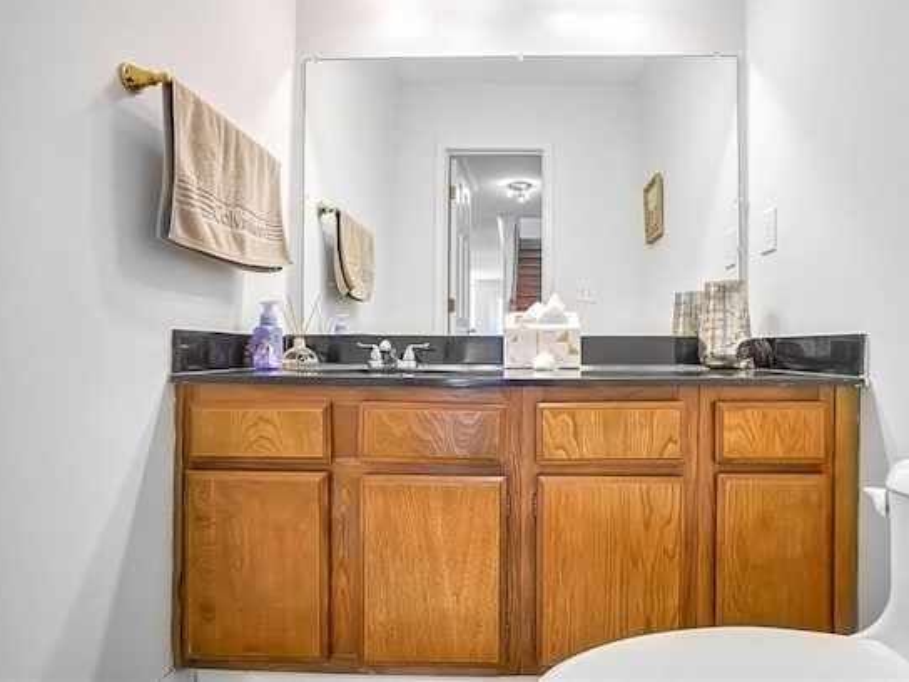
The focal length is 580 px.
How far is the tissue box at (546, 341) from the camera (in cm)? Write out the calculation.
Edges: (502, 340), (581, 340)
Actual span ≈ 23.0 cm
Span in pixels = 581 - 502 = 79 px
Distance from the camera = focal length × actual span / span in pixels = 580 × 23.0 / 79 = 168.9 cm
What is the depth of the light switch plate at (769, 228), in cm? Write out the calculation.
Edges: (770, 208), (768, 254)
Actual span ≈ 13.6 cm
Span in pixels = √((770 - 768)² + (254 - 208)²) = 46 px
Distance from the camera = focal length × actual span / span in pixels = 580 × 13.6 / 46 = 171.5 cm
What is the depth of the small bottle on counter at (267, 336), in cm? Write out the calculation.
Edges: (267, 301), (267, 370)
Actual span ≈ 18.9 cm
Span in pixels = 370 - 301 = 69 px
Distance from the camera = focal length × actual span / span in pixels = 580 × 18.9 / 69 = 158.9 cm
